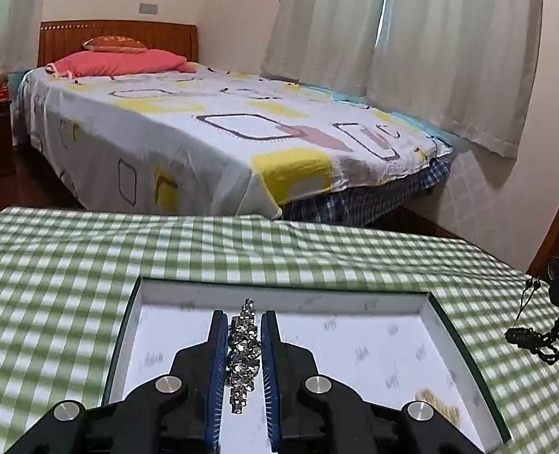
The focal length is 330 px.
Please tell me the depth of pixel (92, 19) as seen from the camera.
approximately 174.6 cm
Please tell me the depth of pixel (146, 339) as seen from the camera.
approximately 27.1 cm
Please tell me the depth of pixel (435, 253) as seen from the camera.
approximately 57.8 cm
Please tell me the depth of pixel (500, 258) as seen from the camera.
approximately 153.7 cm
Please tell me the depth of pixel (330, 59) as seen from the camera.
approximately 176.5 cm
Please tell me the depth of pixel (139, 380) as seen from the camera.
approximately 23.1 cm
